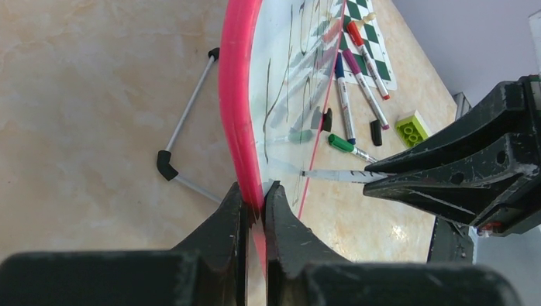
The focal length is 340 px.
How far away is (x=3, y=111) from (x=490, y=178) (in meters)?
0.305

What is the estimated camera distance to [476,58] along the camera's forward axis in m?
0.795

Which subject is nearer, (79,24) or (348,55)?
(79,24)

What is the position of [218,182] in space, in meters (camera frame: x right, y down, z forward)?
(-0.048, 0.027, 0.308)

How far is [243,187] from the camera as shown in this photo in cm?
11.3

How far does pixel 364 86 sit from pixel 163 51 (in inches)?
13.08

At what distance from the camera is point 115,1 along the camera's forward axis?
292 mm

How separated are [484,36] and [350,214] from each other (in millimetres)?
604

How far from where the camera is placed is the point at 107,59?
27.2 centimetres

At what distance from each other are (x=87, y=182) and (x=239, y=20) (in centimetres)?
20.4

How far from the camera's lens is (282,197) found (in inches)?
5.12

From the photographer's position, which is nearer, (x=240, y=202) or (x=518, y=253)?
(x=240, y=202)

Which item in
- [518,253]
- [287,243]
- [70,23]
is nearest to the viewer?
[287,243]

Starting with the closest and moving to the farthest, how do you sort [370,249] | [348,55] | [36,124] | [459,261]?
[36,124] → [370,249] → [348,55] → [459,261]

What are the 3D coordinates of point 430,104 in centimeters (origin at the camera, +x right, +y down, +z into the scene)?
(33.0, -10.1, 70.5)

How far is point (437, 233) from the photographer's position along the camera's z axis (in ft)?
1.826

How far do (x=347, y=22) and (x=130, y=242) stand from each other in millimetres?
489

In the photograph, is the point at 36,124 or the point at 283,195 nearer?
the point at 283,195

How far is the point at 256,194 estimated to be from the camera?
4.58 inches

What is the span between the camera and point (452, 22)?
770 mm

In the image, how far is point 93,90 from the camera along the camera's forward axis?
0.257m

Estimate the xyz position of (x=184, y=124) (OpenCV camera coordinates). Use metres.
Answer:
(-0.079, -0.026, 0.302)
